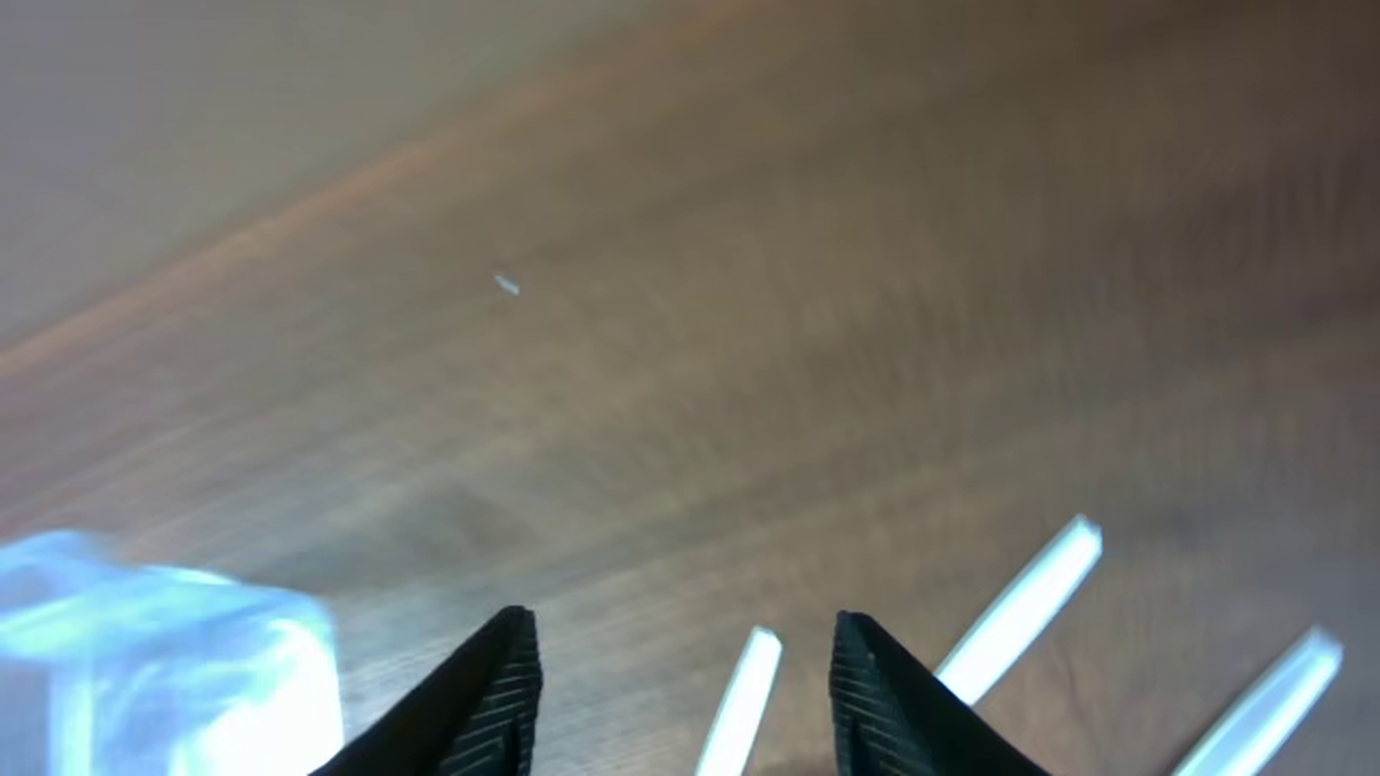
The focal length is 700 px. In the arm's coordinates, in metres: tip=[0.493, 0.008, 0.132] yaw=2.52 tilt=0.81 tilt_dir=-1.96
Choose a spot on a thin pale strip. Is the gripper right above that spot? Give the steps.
Thin pale strip: pixel (1031, 600)
Spot straight below the gripper: (789, 642)
Offset right in the image ≈ 0.074 m
Offset up in the image ≈ 0.012 m
Image right, in the arm's axes = (cos(yaw), sin(yaw)) = (cos(2.52), sin(2.52)) = (-0.813, 0.582)
Image up, in the arm's axes = (-sin(yaw), cos(yaw)) = (-0.582, -0.813)
Move = offset right × image right + offset up × image up = 0.074 × (-0.813, 0.582) + 0.012 × (-0.582, -0.813) = (-0.067, 0.033) m
Target = tip + move = (0.493, 0.008) + (-0.067, 0.033) = (0.426, 0.041) m
Distance to move = √((-0.067)² + 0.033²) = 0.075 m
Lined up (within 0.02 m)? 0.075 ≥ 0.02, so no
